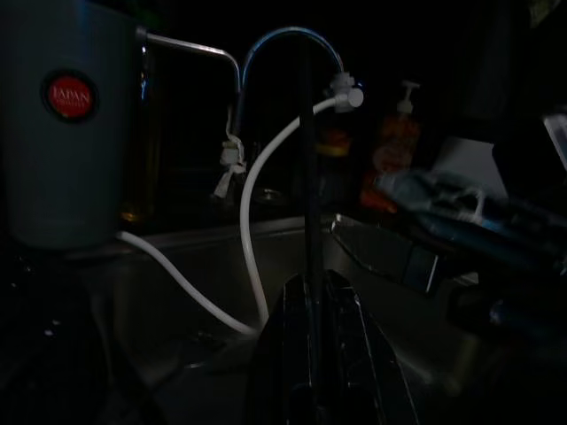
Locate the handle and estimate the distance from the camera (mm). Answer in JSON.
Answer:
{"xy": [308, 176], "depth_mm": 107}

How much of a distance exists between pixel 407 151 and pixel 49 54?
24.72 inches

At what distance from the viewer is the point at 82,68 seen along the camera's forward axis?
331 mm

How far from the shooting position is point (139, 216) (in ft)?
1.606

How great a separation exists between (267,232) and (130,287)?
0.790 feet

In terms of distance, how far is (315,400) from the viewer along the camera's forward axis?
68 millimetres

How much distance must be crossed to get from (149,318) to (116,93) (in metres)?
0.286

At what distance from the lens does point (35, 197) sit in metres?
0.350

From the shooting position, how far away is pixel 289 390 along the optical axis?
68 mm

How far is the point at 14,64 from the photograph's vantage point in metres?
0.314

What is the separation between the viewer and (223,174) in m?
0.571

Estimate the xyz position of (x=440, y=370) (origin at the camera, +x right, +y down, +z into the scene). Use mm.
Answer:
(257, 268, 605)

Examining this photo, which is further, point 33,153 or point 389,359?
point 33,153

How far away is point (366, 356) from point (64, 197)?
0.376 metres

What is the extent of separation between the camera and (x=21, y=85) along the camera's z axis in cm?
31.8

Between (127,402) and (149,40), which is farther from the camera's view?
(149,40)

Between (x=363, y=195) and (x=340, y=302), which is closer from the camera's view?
(x=340, y=302)

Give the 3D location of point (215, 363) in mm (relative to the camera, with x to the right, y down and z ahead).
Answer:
(-114, 239, 566)
